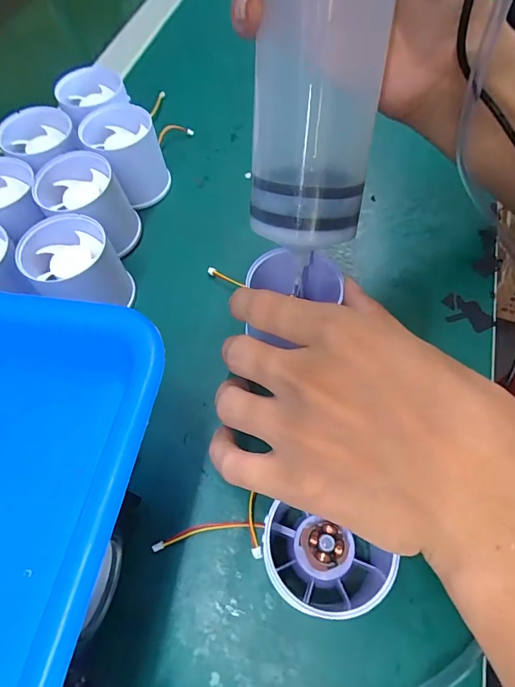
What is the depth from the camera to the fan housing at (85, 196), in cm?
28.4
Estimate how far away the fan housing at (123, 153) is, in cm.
31.3
